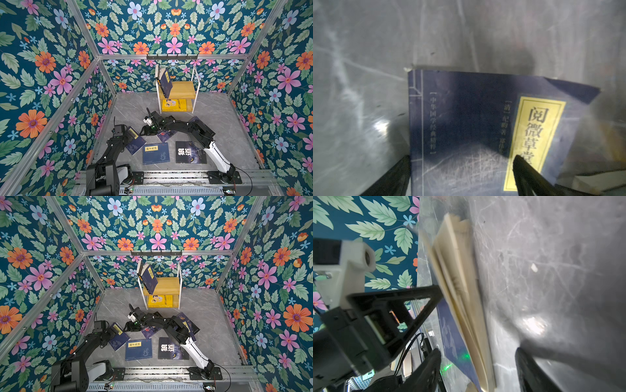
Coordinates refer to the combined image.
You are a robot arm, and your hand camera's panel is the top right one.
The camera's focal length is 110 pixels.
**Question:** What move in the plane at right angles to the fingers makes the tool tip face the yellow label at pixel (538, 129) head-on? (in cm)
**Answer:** 6.1 right, then 2.8 up

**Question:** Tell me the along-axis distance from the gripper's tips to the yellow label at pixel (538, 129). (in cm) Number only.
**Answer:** 0.7

